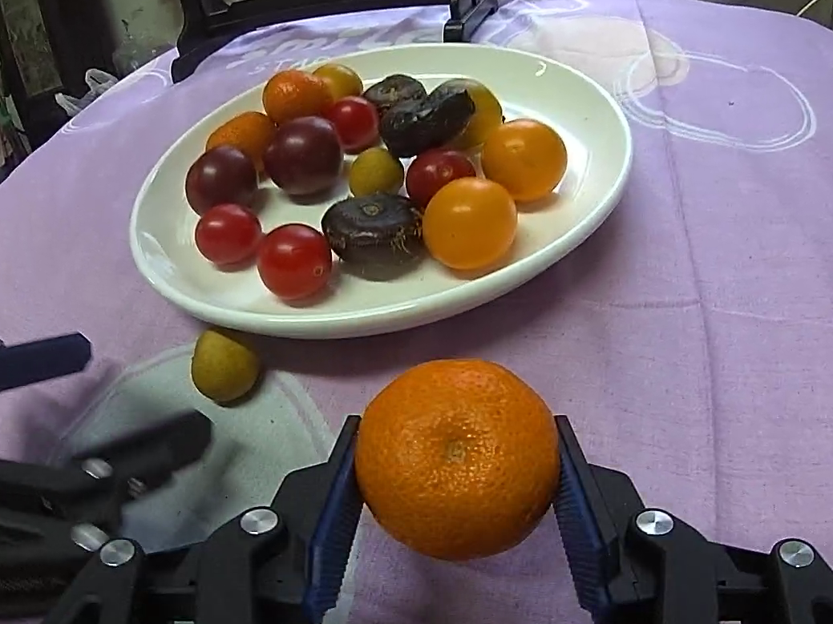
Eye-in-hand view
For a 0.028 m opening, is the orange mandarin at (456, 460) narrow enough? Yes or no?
No.

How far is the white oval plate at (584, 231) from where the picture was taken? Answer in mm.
About 167 mm.

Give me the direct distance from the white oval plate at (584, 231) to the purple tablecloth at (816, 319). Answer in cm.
About 11.0 cm.

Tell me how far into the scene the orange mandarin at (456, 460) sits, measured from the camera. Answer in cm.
About 9.3 cm.

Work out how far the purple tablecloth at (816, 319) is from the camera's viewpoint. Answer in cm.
About 16.6 cm.

